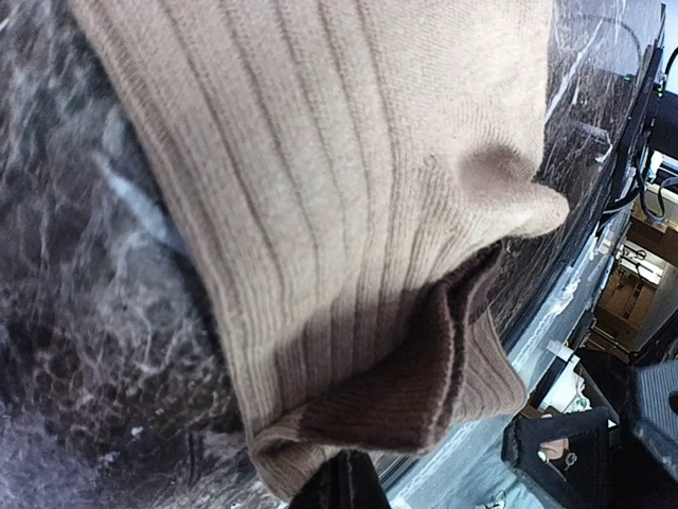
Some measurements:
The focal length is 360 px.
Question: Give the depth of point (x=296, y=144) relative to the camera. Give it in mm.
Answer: It's roughly 46 millimetres from the lens.

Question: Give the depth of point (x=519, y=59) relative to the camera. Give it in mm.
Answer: It's roughly 69 millimetres from the lens.

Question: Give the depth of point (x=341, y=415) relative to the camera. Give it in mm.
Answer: It's roughly 67 millimetres from the lens.

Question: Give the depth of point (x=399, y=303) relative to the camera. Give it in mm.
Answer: It's roughly 75 millimetres from the lens.

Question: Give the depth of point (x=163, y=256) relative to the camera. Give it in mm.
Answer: It's roughly 44 millimetres from the lens.

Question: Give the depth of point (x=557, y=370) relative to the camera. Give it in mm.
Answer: It's roughly 561 millimetres from the lens.

